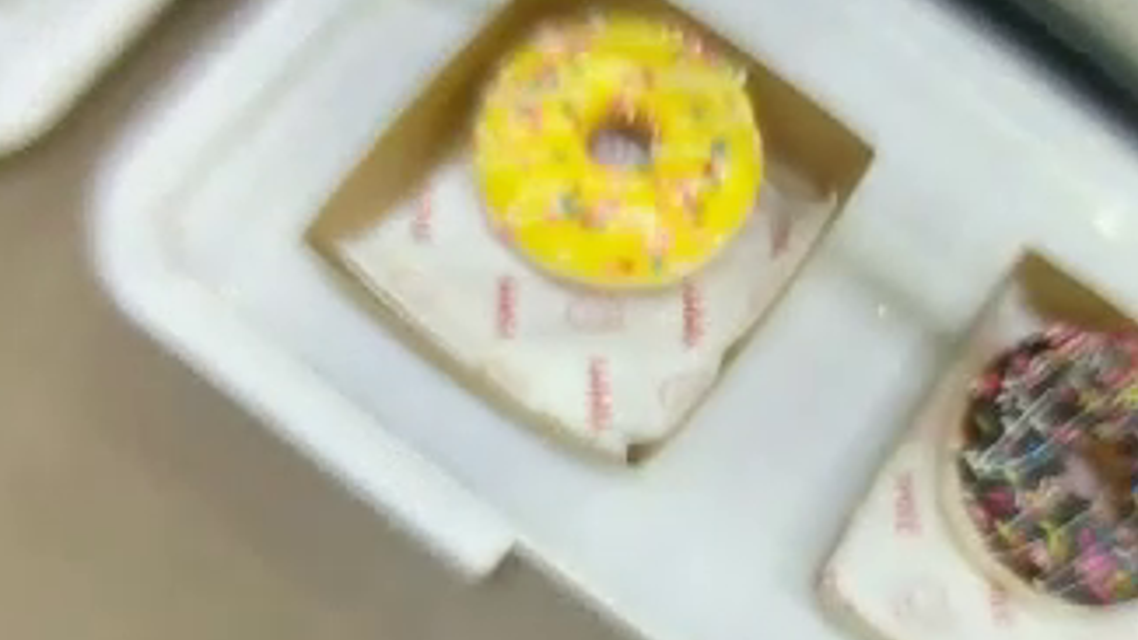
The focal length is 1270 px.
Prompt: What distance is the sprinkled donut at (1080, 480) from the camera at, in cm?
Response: 39.6 cm

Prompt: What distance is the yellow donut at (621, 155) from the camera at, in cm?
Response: 40.3 cm

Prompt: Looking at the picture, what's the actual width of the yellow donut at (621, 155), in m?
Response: 0.090 m

